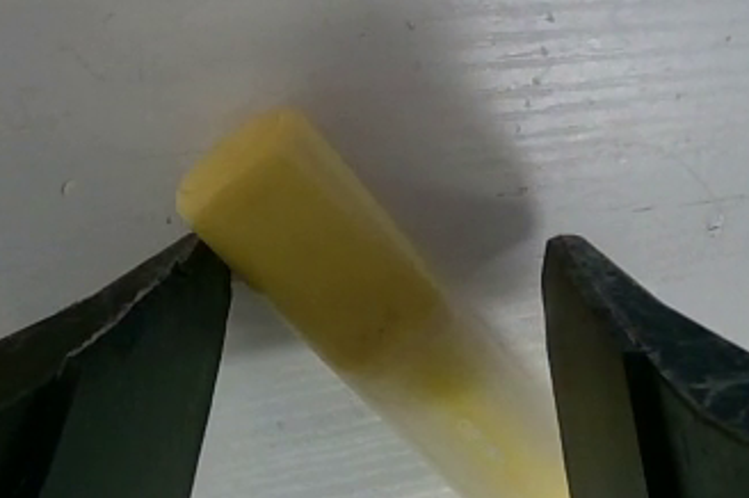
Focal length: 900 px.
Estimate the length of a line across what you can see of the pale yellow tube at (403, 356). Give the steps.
Physical size: about 2.2 cm
Edges: (364, 397), (452, 308)
Size in the image = sqrt((452 - 364)^2 + (397 - 308)^2) = 125 px
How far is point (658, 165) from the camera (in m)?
0.159
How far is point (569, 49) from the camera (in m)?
0.148
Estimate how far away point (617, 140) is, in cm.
15.6
